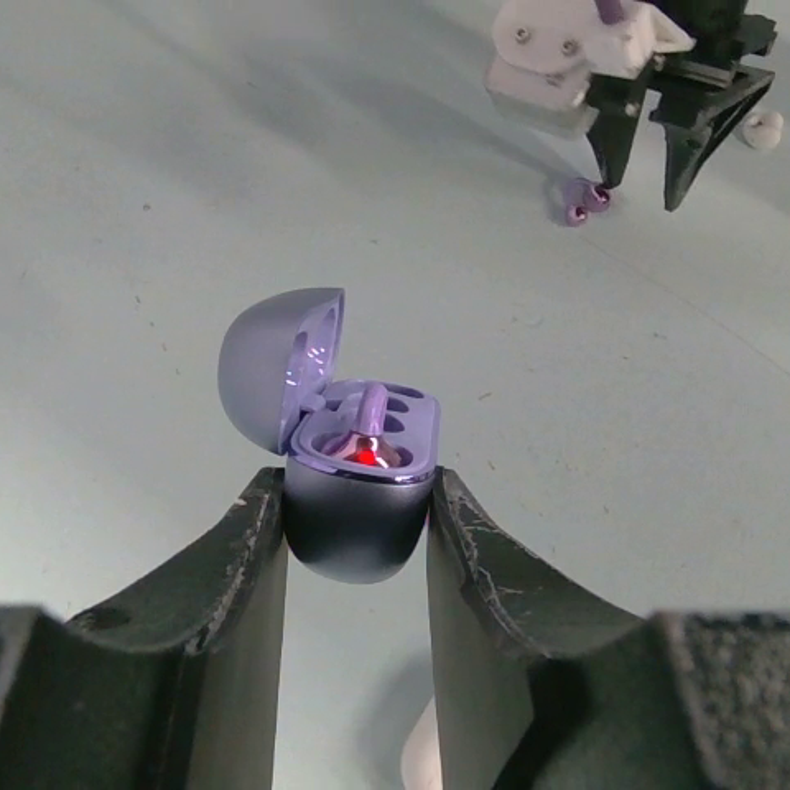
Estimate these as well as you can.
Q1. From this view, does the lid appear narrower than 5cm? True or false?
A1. True

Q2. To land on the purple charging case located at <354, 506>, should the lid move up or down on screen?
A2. Down

